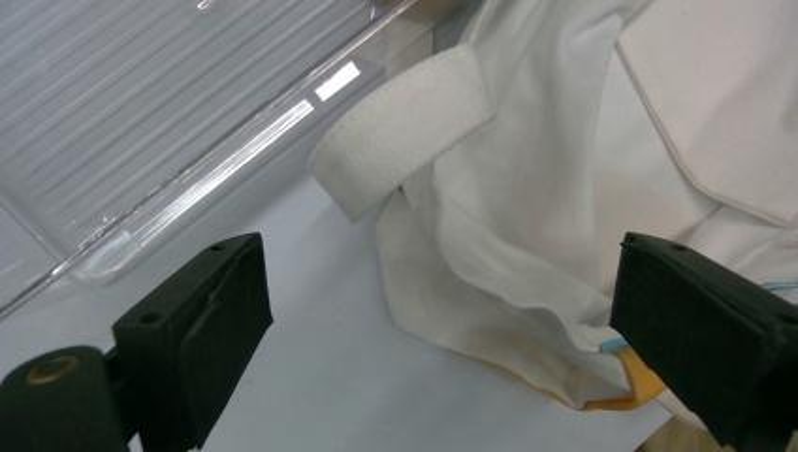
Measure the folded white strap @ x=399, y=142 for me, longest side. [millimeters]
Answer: 56
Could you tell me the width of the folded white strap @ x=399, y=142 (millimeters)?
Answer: 22
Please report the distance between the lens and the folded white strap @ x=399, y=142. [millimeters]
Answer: 106
